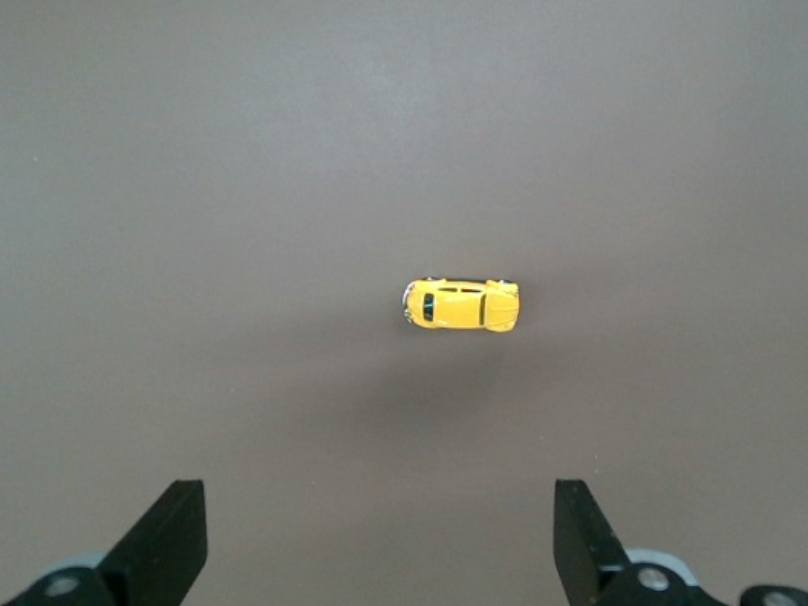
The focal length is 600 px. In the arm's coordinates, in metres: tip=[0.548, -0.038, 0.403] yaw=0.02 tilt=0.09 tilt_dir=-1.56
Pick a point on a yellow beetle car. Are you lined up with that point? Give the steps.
Yellow beetle car: at (433, 303)
Spot straight below the gripper: (409, 254)
Offset right in the image ~ 0.022 m
Offset up in the image ~ -0.040 m
Image right, in the arm's axes = (cos(yaw), sin(yaw)) = (cos(0.02), sin(0.02)) = (1.000, 0.020)
Image up, in the arm's axes = (-sin(yaw), cos(yaw)) = (-0.020, 1.000)
Move = offset right * image right + offset up * image up = 0.022 * (1.000, 0.020) + (-0.040) * (-0.020, 1.000) = (0.023, -0.040) m
New position = tip + move = (0.548, -0.038) + (0.023, -0.040) = (0.571, -0.078) m
Length of the move = sqrt(0.023**2 + (-0.040)**2) = 0.046 m
Lined up (within 0.02 m)? 0.046 >= 0.02, so no
